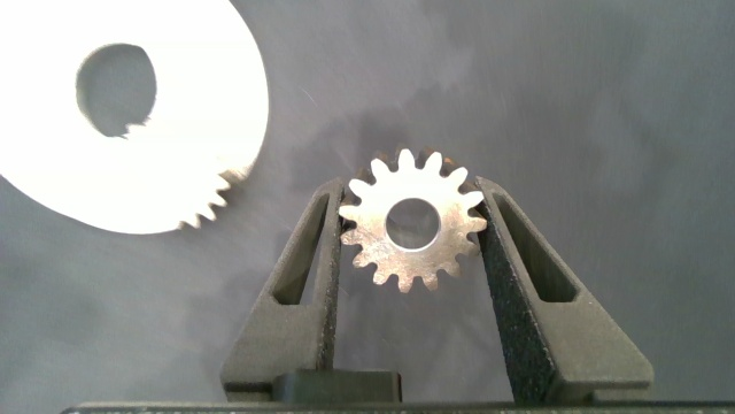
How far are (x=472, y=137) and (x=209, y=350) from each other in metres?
0.18

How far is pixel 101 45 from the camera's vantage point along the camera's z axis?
0.18 m

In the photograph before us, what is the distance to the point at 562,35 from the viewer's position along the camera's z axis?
0.601 feet

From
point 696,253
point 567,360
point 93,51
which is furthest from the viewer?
point 696,253

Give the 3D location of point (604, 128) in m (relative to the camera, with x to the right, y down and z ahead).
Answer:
(0.119, -0.041, 0.190)

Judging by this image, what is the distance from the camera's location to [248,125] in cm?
18.4

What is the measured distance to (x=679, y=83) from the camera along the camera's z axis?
7.37 inches

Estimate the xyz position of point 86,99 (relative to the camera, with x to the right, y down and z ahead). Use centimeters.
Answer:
(-14.4, -5.4, 18.6)

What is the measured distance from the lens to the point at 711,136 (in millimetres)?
192

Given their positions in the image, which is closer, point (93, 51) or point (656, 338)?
point (93, 51)

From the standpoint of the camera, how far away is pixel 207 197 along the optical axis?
0.17 metres

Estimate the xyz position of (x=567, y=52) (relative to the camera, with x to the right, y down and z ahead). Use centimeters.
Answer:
(9.7, -7.7, 18.4)

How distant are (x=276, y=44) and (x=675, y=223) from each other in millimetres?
229

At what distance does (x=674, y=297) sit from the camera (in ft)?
0.67

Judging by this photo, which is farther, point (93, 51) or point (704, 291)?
point (704, 291)

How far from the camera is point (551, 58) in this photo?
0.18m

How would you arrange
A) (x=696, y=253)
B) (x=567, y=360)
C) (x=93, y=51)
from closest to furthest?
(x=567, y=360) → (x=93, y=51) → (x=696, y=253)

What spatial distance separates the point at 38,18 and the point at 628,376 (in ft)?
0.84

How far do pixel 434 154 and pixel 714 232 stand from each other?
197mm

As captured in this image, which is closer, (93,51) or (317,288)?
(317,288)

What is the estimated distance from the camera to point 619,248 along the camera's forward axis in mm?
201

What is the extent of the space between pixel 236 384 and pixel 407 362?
16.5 cm

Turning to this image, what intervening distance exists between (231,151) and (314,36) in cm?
7.0
